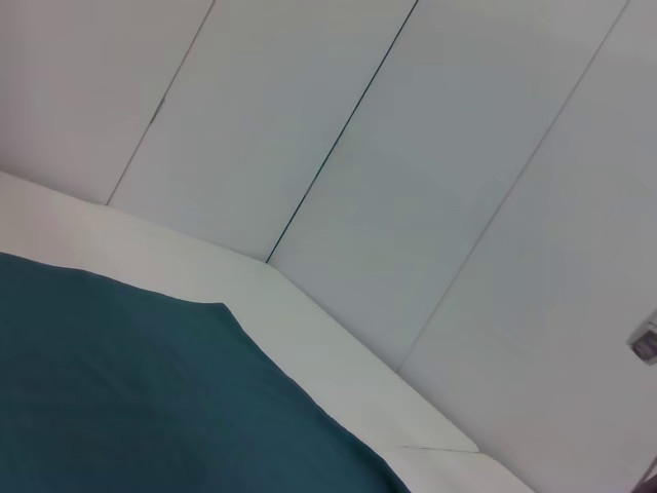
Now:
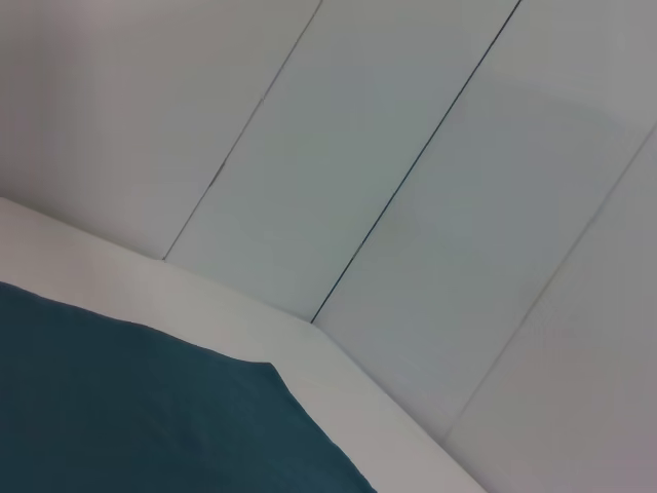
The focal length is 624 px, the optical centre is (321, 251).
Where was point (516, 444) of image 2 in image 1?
[469, 366]
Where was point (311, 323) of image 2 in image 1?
[266, 262]
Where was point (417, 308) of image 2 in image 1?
[370, 242]
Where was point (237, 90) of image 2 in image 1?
[172, 22]
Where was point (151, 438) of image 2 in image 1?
[98, 383]
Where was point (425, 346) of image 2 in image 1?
[379, 278]
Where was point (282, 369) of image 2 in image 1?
[235, 308]
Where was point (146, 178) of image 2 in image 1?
[81, 119]
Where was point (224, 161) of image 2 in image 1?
[163, 99]
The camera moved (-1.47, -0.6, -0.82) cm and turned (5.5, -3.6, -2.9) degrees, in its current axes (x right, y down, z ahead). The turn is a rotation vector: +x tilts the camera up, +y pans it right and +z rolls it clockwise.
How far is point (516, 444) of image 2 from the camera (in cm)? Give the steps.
Match in image 1: (469, 366)
Lens distortion: small
With the camera's turn undone = (469, 366) rotated by (-5.5, 3.6, 2.9) degrees = (507, 441)
Disparity in x = 507 - 516 = -9 px, too small to triangulate
Estimated depth ≈ 94.8 cm
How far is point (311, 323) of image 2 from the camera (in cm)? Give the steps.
Match in image 1: (266, 262)
Lens distortion: small
With the camera's turn undone = (266, 262) rotated by (-5.5, 3.6, 2.9) degrees = (303, 320)
Disparity in x = 303 - 311 = -8 px, too small to triangulate
Estimated depth ≈ 128.7 cm
